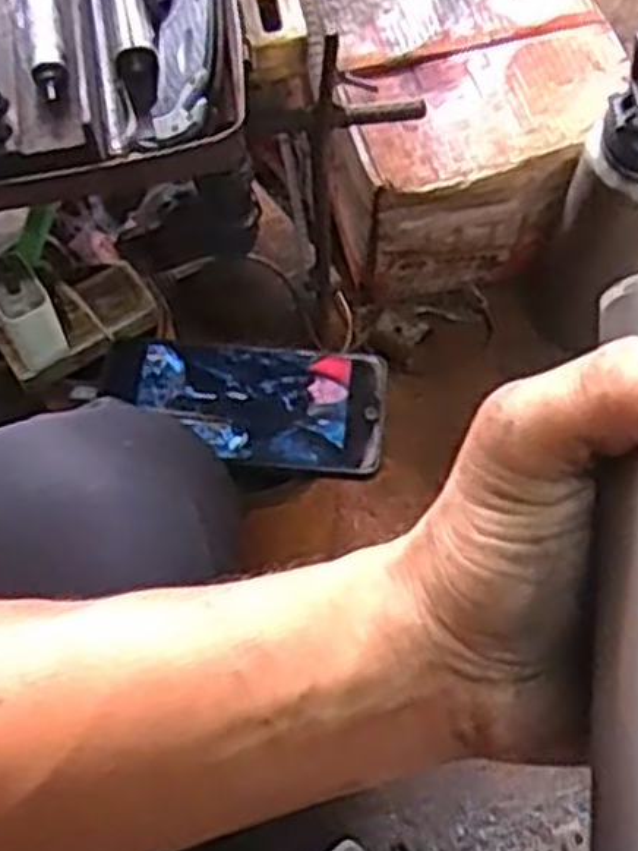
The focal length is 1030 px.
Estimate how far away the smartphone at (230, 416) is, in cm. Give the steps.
Edges: (104, 391), (383, 410)
True size parallel to the image plane ≈ 16.5 cm
Size in pixels = sqrt((383 - 104)^2 + (410 - 391)^2) = 280 px
Depth = focal length * true size / size in pixels = 1030 * 16.5 / 280 = 60.7 cm
